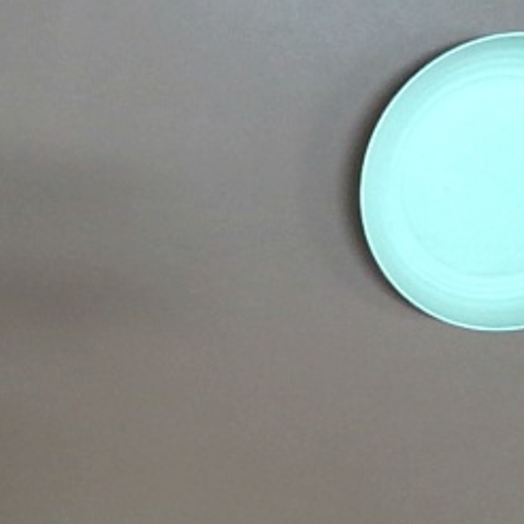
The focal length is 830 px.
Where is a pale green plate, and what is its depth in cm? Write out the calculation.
Position in the image: (514, 162)
Endpoints: (511, 35), (511, 329)
Size in the image = 329 − 35 = 294 px
Actual size ≈ 22.6 cm
Distance from the camera = focal length × actual size / size in the image = 830 × 22.6 / 294 = 63.8 cm
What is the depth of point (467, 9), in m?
0.60
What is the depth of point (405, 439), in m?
0.69
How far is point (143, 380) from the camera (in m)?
0.68
